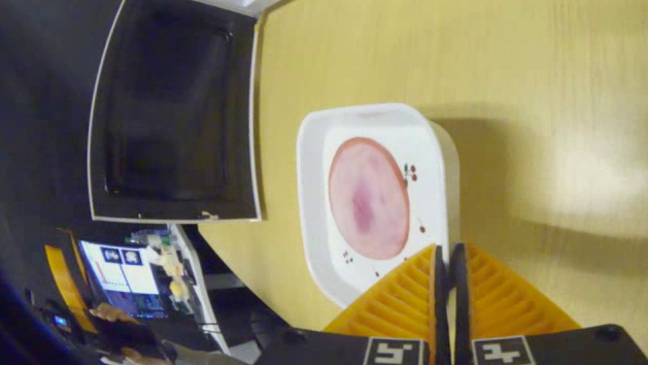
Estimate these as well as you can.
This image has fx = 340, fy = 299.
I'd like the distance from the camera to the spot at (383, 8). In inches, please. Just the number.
10.1
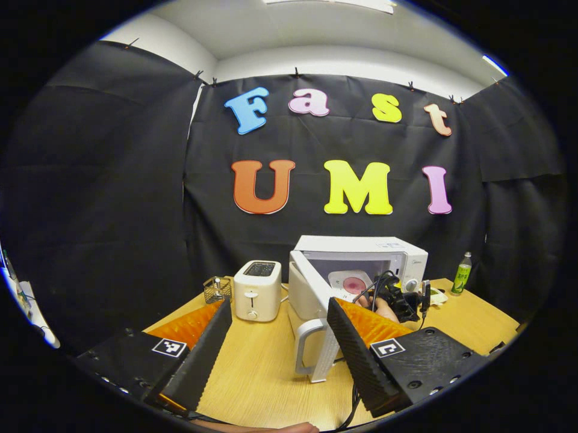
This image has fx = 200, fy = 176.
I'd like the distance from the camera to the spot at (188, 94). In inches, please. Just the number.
30.3
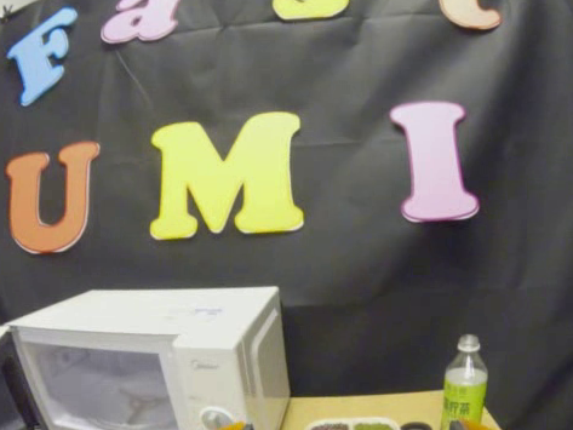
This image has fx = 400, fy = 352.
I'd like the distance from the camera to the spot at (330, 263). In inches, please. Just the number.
34.1
